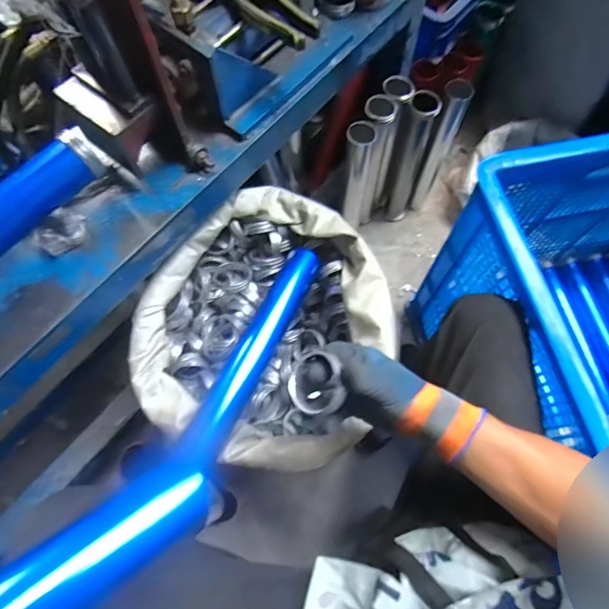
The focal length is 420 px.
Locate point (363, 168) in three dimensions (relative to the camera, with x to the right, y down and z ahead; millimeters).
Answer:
(122, -279, 864)

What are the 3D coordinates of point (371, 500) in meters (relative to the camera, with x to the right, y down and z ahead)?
(0.153, 0.449, 0.937)

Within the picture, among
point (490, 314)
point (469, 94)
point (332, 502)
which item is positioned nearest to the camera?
point (490, 314)

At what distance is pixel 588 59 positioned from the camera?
0.956 m

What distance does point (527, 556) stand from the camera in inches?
16.37

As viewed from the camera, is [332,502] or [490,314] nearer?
[490,314]

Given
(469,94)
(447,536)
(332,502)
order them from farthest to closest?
(332,502), (469,94), (447,536)

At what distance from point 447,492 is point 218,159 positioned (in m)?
0.497

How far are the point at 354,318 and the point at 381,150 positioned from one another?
17.93 inches

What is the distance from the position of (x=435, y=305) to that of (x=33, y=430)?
87.9 cm

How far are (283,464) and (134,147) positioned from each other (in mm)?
401

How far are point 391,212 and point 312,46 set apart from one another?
20.54 inches

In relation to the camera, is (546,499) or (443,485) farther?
(443,485)

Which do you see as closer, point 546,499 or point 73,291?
point 546,499

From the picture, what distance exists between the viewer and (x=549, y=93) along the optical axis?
1072 mm

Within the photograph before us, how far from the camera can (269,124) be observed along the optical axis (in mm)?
599

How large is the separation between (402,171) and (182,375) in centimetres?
66.2

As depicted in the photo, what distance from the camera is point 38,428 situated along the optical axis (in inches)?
36.02

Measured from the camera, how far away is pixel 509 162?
56.4 centimetres

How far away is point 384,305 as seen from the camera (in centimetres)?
55.4

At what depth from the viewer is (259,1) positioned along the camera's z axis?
522 mm

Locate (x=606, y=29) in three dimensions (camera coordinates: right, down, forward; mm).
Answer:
(648, -588, 889)

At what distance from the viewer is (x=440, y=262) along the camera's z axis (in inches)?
30.95
